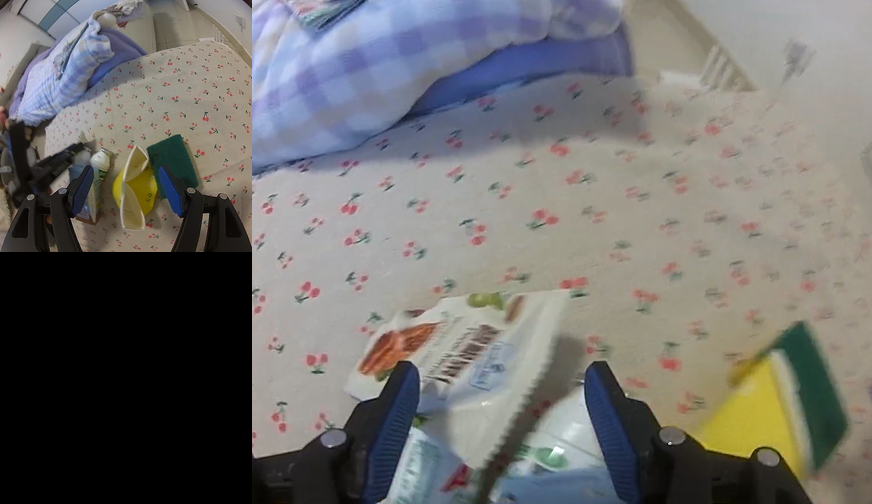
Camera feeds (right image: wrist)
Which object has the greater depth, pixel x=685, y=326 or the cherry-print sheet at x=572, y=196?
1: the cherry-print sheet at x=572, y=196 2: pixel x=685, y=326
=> 1
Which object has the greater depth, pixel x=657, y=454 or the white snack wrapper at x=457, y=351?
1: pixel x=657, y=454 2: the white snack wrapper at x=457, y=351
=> 2
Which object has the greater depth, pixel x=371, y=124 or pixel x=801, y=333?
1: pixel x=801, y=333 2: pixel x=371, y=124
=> 2
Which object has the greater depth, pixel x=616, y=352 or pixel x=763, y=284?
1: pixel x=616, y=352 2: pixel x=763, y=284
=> 2
